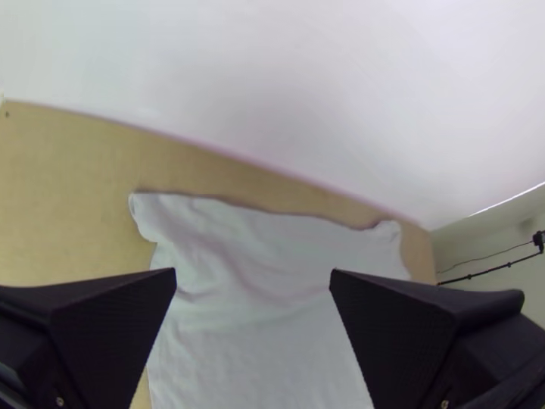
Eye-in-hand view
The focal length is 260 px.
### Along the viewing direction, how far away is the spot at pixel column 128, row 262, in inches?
10.7

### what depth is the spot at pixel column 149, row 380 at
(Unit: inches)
9.1

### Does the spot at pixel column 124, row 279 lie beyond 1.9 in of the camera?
yes

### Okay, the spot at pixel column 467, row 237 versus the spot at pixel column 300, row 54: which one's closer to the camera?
spot at pixel column 300, row 54

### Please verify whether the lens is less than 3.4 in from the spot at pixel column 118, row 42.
no

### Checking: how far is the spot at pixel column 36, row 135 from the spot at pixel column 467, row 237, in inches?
82.7

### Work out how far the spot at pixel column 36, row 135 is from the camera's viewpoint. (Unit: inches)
9.2

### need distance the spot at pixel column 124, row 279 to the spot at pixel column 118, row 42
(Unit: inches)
10.9

